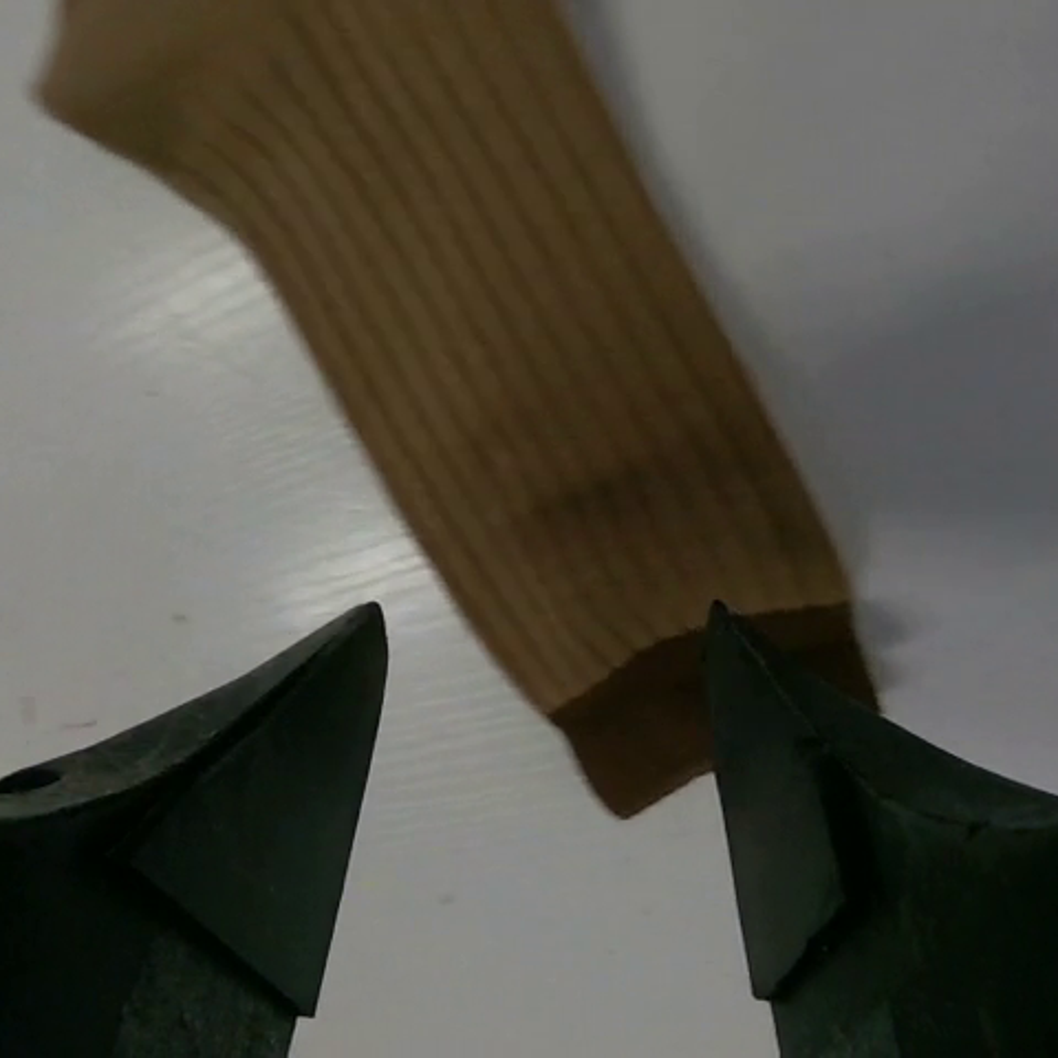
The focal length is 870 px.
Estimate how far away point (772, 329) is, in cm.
15.9
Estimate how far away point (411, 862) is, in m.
0.227
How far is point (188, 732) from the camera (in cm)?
9.0
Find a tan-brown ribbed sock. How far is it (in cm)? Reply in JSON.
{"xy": [415, 159], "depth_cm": 15.3}
